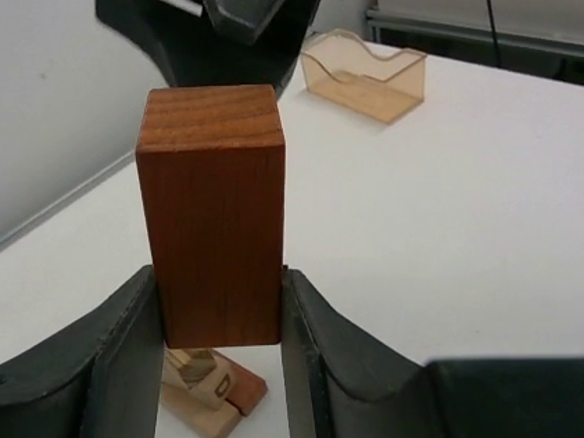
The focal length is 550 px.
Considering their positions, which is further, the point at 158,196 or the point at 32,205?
the point at 32,205

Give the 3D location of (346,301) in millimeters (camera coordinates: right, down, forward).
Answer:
(49, 75, 505)

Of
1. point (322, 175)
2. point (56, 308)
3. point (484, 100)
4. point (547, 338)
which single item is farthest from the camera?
point (484, 100)

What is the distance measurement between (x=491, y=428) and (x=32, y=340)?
578mm

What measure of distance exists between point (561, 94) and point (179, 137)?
2.235 ft

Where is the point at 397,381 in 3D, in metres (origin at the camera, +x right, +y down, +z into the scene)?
(0.014, 0.022, 0.073)

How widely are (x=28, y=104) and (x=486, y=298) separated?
579 mm

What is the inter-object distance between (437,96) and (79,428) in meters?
0.717

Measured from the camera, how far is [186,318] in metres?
0.137

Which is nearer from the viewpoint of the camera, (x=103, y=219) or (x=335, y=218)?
(x=335, y=218)

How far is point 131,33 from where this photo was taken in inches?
9.41

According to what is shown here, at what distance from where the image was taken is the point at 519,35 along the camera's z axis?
3.015 feet

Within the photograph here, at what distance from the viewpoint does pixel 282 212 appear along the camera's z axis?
123 mm

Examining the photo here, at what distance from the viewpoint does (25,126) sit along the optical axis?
0.676 m

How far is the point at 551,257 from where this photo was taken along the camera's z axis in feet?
1.656

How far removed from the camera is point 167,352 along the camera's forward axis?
404 millimetres

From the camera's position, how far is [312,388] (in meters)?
0.079

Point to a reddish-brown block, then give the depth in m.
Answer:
(215,214), 0.121 m
